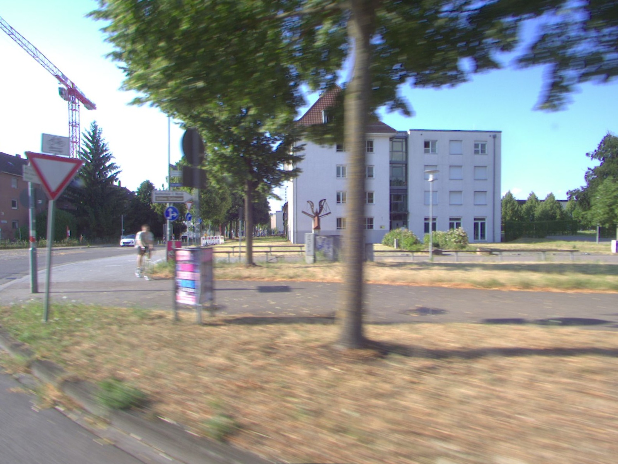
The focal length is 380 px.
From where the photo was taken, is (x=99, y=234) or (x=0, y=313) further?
(x=99, y=234)

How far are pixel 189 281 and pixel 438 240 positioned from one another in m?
31.6

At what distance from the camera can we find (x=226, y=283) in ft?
35.9

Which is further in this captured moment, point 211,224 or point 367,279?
point 211,224

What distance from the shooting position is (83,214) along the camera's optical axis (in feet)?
196

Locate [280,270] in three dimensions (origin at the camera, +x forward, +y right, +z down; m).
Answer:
(13.45, -1.02, 1.33)

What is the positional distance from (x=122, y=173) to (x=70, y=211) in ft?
32.7

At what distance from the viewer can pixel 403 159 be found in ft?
139

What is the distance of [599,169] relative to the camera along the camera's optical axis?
60.2m

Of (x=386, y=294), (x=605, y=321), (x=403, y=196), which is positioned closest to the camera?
(x=605, y=321)

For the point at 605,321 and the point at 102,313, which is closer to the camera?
the point at 605,321

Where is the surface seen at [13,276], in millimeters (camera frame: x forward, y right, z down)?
(14157, -10931, 1588)

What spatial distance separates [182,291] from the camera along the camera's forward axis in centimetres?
642

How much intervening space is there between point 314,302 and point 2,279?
11.9 m

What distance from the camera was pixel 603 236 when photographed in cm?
4379

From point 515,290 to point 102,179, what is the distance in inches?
2578

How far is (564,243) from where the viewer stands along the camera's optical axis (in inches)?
1434

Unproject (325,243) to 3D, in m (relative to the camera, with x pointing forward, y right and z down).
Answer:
(17.43, 0.77, 0.51)

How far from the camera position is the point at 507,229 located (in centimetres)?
4269

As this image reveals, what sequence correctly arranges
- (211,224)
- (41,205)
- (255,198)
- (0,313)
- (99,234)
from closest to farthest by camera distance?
1. (0,313)
2. (41,205)
3. (255,198)
4. (211,224)
5. (99,234)

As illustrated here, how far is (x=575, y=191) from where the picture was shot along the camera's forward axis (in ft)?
213

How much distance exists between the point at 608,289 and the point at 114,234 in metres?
63.6

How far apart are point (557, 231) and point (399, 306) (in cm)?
5309
